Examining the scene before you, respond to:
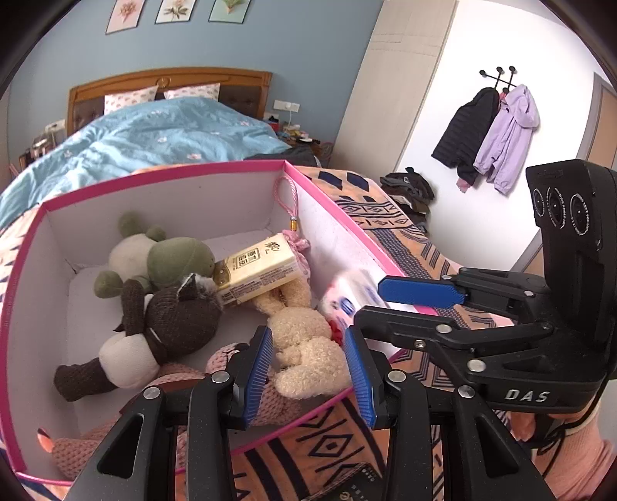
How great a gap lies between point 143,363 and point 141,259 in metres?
0.094

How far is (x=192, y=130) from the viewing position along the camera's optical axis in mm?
973

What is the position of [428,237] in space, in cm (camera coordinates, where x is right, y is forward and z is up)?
(84.2, 154.0, 24.8)

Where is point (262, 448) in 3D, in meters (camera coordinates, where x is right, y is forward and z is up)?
(-0.037, 0.146, -0.138)

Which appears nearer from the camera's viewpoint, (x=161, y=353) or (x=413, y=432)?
(x=413, y=432)

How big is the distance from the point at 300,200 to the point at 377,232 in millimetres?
205

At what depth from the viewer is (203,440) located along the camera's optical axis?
0.047 metres

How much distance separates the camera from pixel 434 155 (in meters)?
1.322

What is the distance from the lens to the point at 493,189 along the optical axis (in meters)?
1.050

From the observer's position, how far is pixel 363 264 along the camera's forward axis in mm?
198

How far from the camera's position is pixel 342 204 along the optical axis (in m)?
0.439

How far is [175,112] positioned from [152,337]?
1479mm

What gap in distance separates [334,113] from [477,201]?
62.64 inches

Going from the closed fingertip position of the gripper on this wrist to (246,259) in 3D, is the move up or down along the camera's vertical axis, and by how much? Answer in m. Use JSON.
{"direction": "up", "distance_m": 0.045}

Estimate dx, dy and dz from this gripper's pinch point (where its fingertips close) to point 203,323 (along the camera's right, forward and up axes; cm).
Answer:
(-7.5, 2.3, -0.1)

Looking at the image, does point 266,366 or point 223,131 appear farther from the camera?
point 223,131

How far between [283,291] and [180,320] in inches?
3.67

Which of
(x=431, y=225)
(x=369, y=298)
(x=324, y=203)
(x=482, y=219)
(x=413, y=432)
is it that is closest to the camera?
(x=413, y=432)

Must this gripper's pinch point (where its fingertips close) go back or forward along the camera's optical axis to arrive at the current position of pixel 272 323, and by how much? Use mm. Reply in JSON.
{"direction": "forward", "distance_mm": 49}

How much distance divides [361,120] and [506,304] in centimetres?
224.4

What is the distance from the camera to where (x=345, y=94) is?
1.827m

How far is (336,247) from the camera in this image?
223 millimetres

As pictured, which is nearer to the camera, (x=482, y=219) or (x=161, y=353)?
(x=161, y=353)

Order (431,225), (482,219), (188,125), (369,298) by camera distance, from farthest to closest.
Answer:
(431,225) > (482,219) > (188,125) > (369,298)

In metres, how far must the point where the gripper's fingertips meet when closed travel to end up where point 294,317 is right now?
0.051

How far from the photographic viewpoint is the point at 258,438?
5.65 inches

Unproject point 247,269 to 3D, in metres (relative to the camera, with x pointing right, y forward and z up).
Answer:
(-0.050, 0.185, 0.002)
